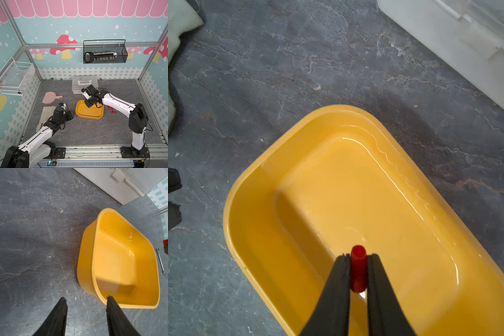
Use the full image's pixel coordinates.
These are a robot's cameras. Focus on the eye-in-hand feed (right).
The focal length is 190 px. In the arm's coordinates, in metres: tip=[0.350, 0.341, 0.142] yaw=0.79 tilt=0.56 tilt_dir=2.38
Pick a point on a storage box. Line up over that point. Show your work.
Storage box: at (229, 221)
Where the gripper would land: (359, 270)
Offset right in the image ~ -0.112 m
Offset up in the image ~ 0.008 m
Image right, in the arm's axes = (cos(yaw), sin(yaw)) = (cos(0.79), sin(0.79)) = (0.704, 0.710)
Image up, in the arm's axes = (-sin(yaw), cos(yaw)) = (-0.710, 0.704)
Move = offset right * image right + offset up * image up = -0.112 * (0.704, 0.710) + 0.008 * (-0.710, 0.704) = (-0.085, -0.074) m
Goal = tip + move = (0.350, 0.341) + (-0.085, -0.074) = (0.265, 0.267) m
Distance to move = sqrt((-0.085)**2 + (-0.074)**2) = 0.113 m
Lined up before the move (within 0.02 m)? 0.113 >= 0.02, so no
